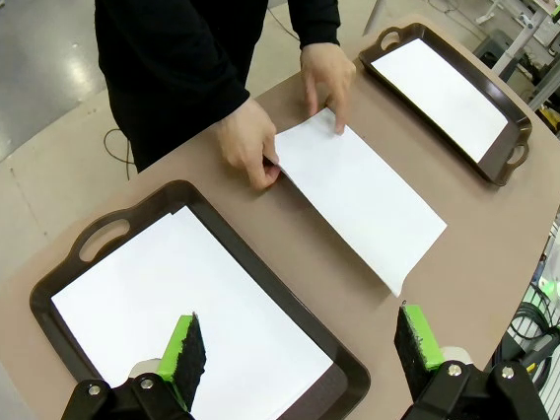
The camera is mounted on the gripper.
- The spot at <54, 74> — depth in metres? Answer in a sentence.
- The camera's distance to the spot at <54, 74> comes out to 1.62 m.
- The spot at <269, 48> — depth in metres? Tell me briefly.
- The spot at <269, 48> is at a depth of 1.90 m.
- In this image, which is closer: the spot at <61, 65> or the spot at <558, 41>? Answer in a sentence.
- Of the spot at <61, 65> and the spot at <558, 41>, the lower depth value goes to the spot at <61, 65>.
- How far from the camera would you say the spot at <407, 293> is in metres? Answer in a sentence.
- The range from the camera to the spot at <407, 293> is 0.50 m.
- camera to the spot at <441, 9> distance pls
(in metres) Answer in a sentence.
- The spot at <441, 9> lies at roughly 2.55 m from the camera.
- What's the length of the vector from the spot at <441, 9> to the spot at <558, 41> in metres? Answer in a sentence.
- The distance of the spot at <441, 9> from the spot at <558, 41> is about 1.52 m.
